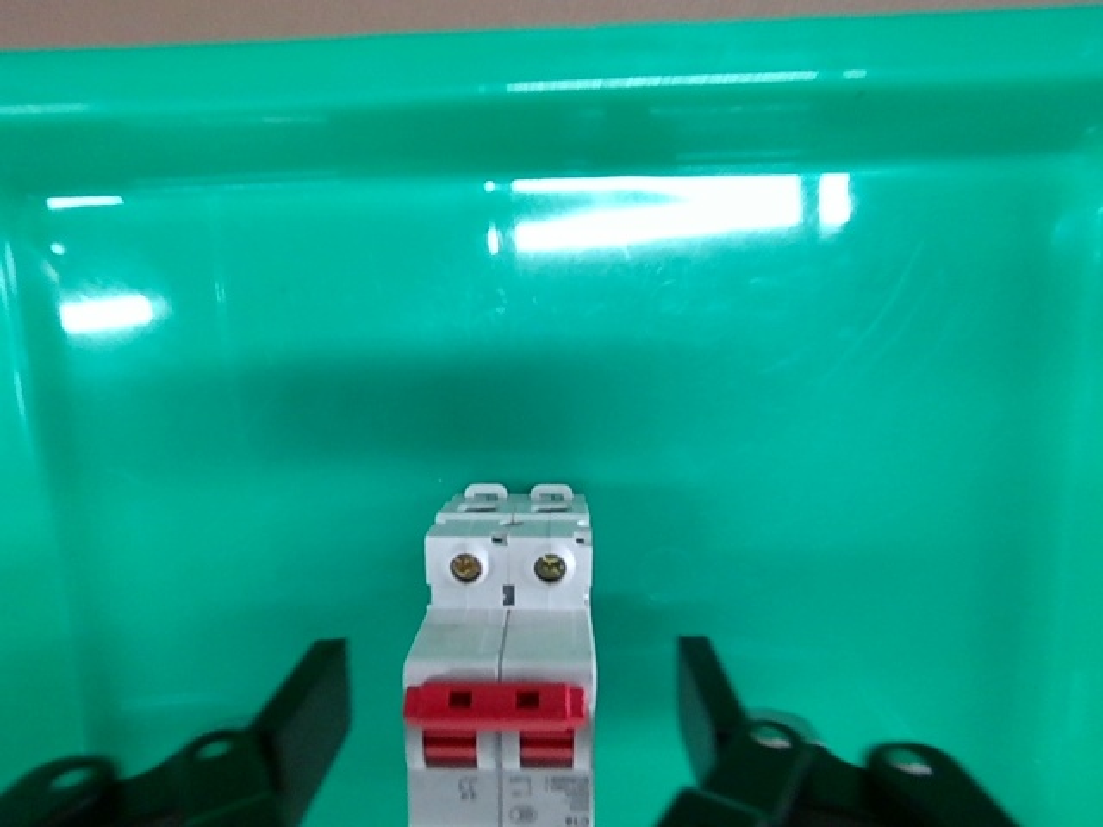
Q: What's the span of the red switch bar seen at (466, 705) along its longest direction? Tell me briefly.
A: Physically, the red switch bar seen at (466, 705) is about 3.3 cm in length.
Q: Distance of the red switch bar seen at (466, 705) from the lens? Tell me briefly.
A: The distance between the lens and the red switch bar seen at (466, 705) is 12.2 cm.
